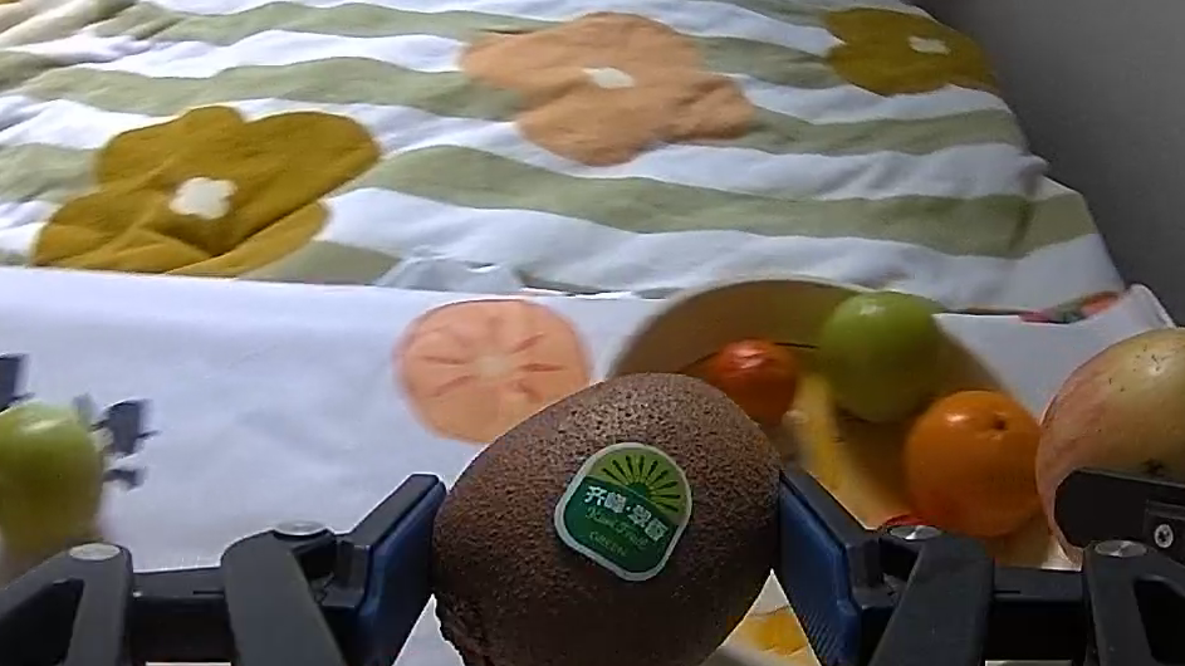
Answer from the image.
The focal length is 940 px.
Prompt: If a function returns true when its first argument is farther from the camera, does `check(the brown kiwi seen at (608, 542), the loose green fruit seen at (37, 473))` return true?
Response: No

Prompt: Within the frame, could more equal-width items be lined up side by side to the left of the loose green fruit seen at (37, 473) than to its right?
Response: No

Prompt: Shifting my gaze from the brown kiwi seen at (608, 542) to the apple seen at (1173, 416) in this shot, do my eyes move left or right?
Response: Right

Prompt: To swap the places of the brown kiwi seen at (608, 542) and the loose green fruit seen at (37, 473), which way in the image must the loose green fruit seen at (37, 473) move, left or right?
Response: Right

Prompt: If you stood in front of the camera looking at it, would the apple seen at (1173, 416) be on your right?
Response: No

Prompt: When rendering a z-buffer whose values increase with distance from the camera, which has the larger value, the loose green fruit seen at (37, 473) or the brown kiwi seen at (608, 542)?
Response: The loose green fruit

